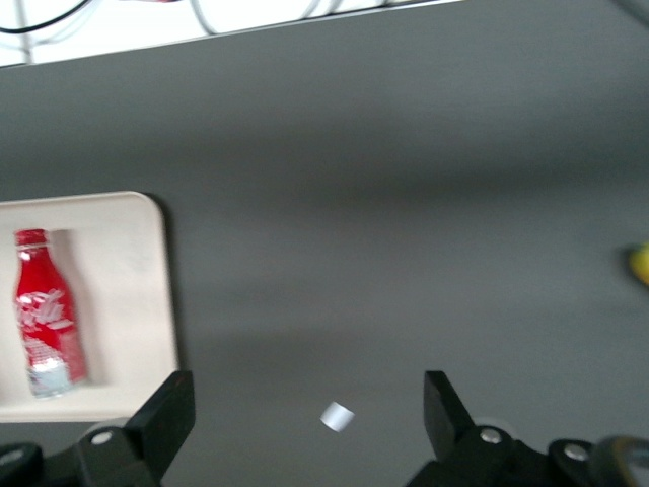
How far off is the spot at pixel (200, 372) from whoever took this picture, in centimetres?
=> 45.1 cm
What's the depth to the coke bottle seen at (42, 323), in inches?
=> 16.4 in
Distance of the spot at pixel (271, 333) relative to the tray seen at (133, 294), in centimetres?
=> 16.9 cm
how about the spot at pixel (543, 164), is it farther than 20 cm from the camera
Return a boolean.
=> True
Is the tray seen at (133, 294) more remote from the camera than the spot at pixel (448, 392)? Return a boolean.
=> True
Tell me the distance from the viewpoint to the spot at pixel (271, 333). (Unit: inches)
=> 17.3 in
